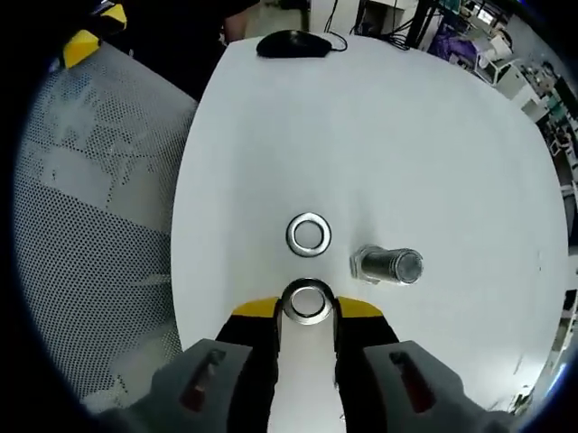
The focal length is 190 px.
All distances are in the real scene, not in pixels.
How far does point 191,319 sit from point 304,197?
0.16 meters

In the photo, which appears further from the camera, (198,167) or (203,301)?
(198,167)

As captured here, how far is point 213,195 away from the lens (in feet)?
0.55

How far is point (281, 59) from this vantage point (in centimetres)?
21.4

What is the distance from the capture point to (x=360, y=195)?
16.3 cm

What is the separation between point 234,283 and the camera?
0.487 ft

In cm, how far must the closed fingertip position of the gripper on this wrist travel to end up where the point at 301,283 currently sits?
1.3

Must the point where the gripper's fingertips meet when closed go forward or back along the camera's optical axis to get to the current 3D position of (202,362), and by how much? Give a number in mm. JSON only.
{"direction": "back", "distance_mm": 84}

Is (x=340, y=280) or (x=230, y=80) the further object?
(x=230, y=80)

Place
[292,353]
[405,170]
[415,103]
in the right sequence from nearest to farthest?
[292,353] → [405,170] → [415,103]

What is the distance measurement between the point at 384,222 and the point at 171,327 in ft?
0.84

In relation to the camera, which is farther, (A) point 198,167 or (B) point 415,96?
(B) point 415,96

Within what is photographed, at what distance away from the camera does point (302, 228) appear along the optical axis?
158 millimetres

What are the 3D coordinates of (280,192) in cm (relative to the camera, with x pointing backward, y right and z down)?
(-16.5, -1.8, -2.0)

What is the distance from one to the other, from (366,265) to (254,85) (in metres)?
0.24

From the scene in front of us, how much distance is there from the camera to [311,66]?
20.8 cm

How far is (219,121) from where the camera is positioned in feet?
0.61

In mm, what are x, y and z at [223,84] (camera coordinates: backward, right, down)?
(-204, -108, -184)

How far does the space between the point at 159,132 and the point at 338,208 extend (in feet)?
0.72

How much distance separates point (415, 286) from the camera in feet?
0.47

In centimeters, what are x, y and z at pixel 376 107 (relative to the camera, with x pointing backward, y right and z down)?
(-18.7, 8.9, -12.8)

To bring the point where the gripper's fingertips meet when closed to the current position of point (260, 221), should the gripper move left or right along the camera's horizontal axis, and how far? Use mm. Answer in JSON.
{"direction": "left", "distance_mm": 46}

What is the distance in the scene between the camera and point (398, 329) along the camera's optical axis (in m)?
0.14

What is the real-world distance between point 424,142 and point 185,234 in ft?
0.90

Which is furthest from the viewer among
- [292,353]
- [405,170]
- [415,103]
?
[415,103]

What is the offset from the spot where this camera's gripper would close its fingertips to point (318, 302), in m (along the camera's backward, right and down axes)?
(-0.003, 0.001, 0.009)

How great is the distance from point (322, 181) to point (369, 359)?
142 mm
